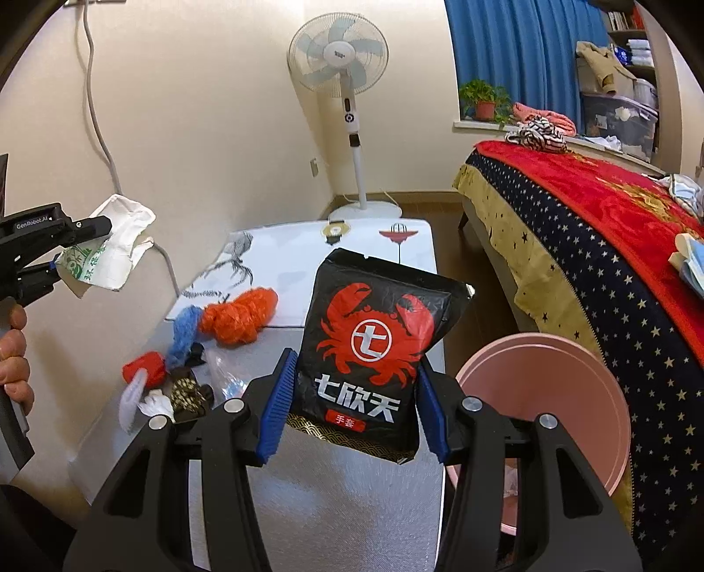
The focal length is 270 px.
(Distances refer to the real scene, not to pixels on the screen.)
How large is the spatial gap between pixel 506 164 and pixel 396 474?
29.25 inches

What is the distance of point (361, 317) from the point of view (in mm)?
108

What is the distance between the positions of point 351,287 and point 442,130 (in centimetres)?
151.9

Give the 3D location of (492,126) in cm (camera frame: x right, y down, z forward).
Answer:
(78.7, -91.4, 117.0)

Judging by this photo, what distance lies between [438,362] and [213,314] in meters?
0.30

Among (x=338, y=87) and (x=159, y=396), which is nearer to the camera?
(x=159, y=396)

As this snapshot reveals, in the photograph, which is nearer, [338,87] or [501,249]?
[501,249]

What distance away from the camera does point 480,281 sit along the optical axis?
95.0 cm

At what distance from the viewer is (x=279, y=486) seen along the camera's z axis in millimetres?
193

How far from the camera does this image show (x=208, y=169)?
529 mm

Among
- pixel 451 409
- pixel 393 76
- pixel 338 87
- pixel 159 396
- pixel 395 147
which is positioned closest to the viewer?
pixel 451 409

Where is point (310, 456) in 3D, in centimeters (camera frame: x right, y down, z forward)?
(-3.9, 15.7, 21.7)

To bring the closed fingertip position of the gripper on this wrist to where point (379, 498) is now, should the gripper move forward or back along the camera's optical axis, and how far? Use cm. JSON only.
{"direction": "forward", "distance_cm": 4.7}

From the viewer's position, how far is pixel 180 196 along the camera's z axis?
0.45 meters

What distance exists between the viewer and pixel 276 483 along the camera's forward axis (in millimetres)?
195

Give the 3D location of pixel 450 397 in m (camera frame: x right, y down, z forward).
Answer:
(0.033, 0.036, 0.080)

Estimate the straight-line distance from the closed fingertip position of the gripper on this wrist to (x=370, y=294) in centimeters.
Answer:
4.0

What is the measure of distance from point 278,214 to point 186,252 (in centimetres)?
46.5

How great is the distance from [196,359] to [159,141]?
1.369 ft

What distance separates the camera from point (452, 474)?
7.20 inches

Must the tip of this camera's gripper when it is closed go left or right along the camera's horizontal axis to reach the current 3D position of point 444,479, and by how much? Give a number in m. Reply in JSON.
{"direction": "right", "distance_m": 0.078}

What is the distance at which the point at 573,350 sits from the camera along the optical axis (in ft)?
0.84

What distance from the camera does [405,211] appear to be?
1464 mm

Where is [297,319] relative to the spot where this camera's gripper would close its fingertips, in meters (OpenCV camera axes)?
(-0.079, 0.006, 0.248)

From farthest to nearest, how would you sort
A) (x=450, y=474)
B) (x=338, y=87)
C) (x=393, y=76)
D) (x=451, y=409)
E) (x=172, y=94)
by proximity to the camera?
(x=393, y=76)
(x=338, y=87)
(x=172, y=94)
(x=450, y=474)
(x=451, y=409)

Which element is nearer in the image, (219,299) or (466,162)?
(219,299)

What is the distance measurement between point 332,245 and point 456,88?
1.28 m
